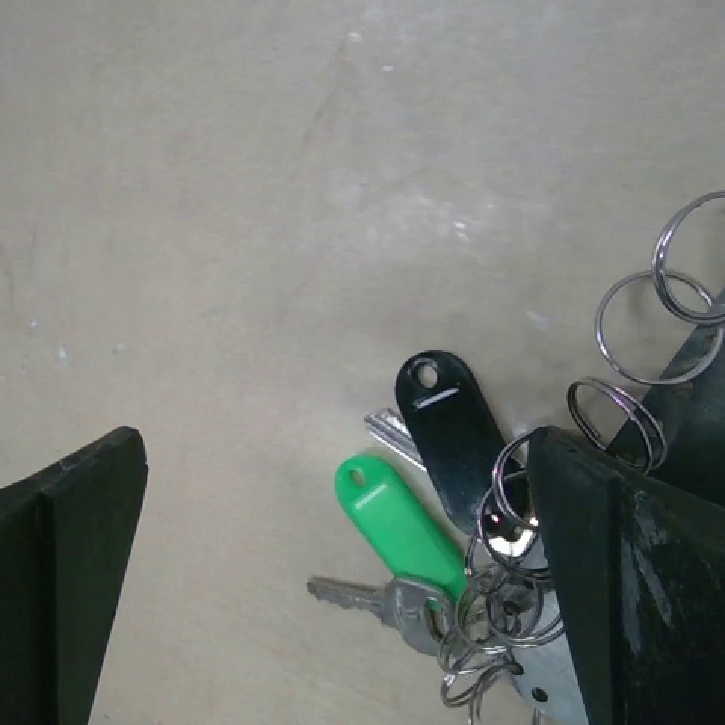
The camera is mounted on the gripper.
1. how far away is the green tag at 410,542 from the camera in this shot
A. 5.7 cm
B. 10.0 cm
C. 17.3 cm
C.
2. how far from the key at 401,603 are the gripper tips right now
A. 2.8 cm
B. 13.0 cm
C. 27.9 cm
D. 6.1 cm
D.
3. What's the left-right separation from the fingertips to the green tag at 410,542 in centimetres?
Right by 1.9 cm.
